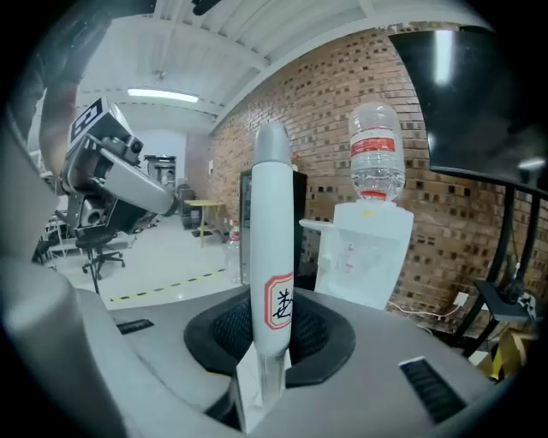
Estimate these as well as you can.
In camera coordinates, the spot at [318, 168] has a depth of 41 inches.
The spot at [349, 273] and the spot at [340, 242] are 6 inches apart.
The z-distance from the camera to the spot at [349, 273] is 21 inches.
The real-world distance between the spot at [298, 183] and the spot at [318, 168] is approximately 9 inches.
The spot at [298, 183] is at a depth of 40 inches.
Looking at the spot at [340, 242] and the spot at [177, 287], what sits nearer the lens is the spot at [340, 242].
